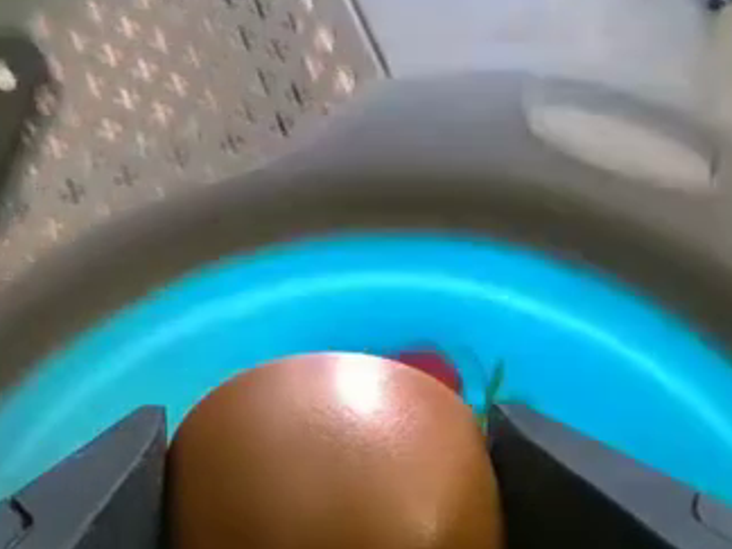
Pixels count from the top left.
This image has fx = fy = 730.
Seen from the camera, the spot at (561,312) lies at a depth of 14.4 centimetres.
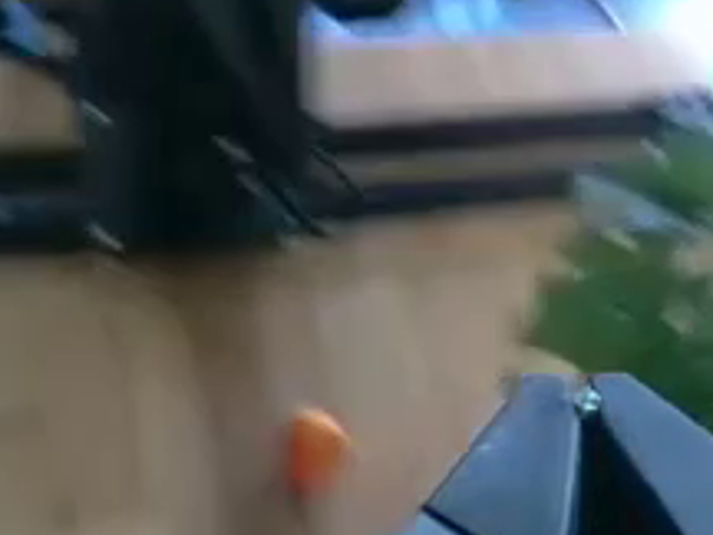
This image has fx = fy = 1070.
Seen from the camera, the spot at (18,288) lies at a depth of 61.1 centimetres.
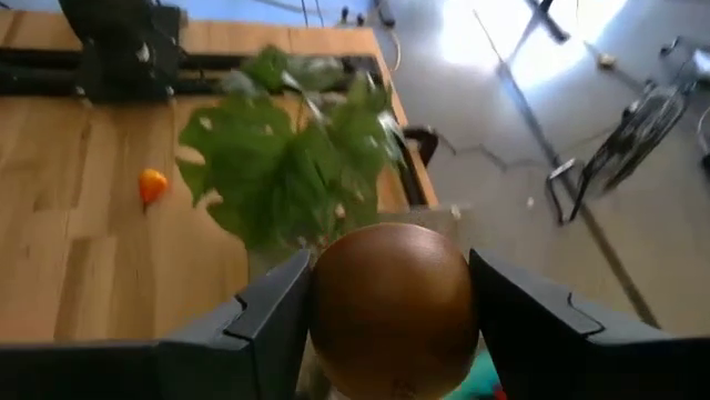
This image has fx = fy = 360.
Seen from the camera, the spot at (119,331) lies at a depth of 35.3 centimetres.
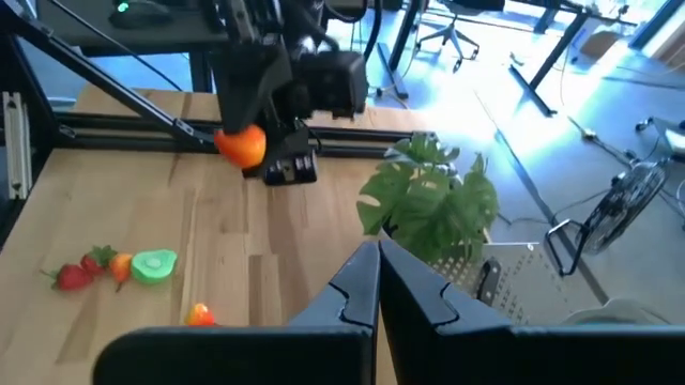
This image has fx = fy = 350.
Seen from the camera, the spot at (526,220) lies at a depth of 196.4 centimetres.
